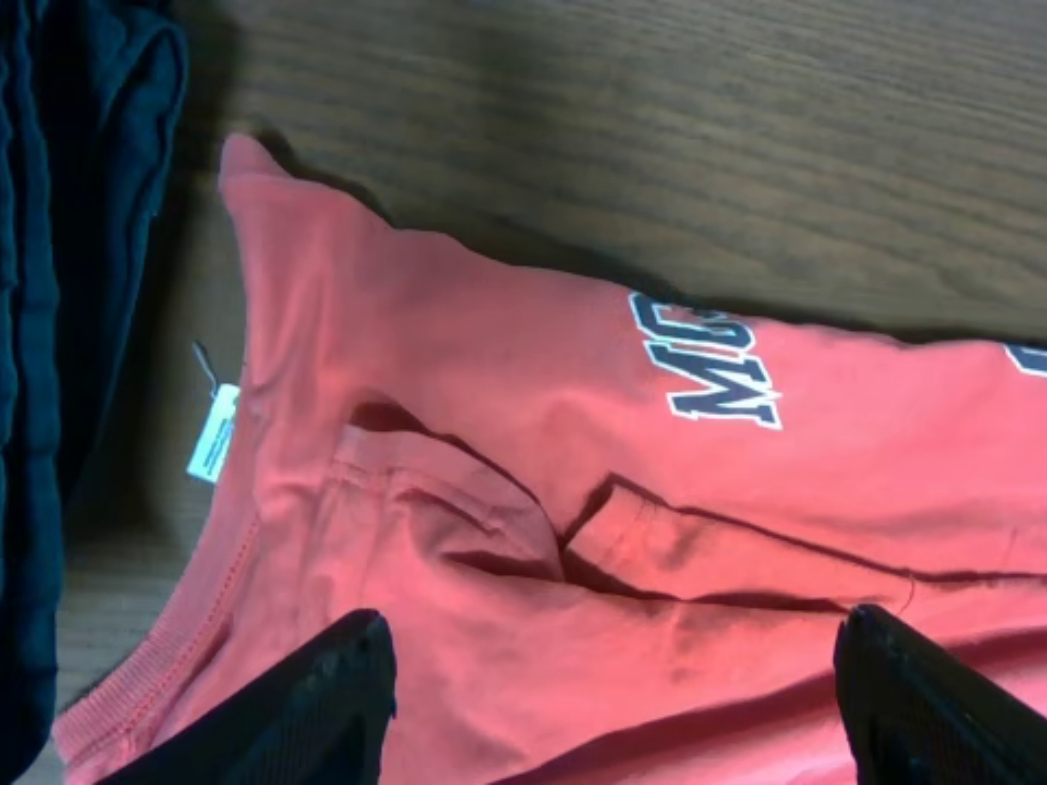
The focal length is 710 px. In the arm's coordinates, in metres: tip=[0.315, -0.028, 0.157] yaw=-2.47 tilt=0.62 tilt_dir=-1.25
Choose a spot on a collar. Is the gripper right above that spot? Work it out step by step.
Collar: pixel (173, 653)
Spot straight below the gripper: (505, 541)
Gap right in the image ≈ -0.105 m
Gap up in the image ≈ -0.036 m
Image right, in the arm's axes = (cos(yaw), sin(yaw)) = (cos(-2.47), sin(-2.47)) = (-0.783, -0.622)
Image up, in the arm's axes = (-sin(yaw), cos(yaw)) = (0.622, -0.783)
Move = gap right × image right + gap up × image up = -0.105 × (-0.783, -0.622) + (-0.036) × (0.622, -0.783) = (0.060, 0.093) m
Goal = tip + move = (0.315, -0.028) + (0.060, 0.093) = (0.375, 0.065) m
Distance to move = √(0.060² + 0.093²) = 0.111 m
Lined up (within 0.02 m)? 0.111 ≥ 0.02, so no
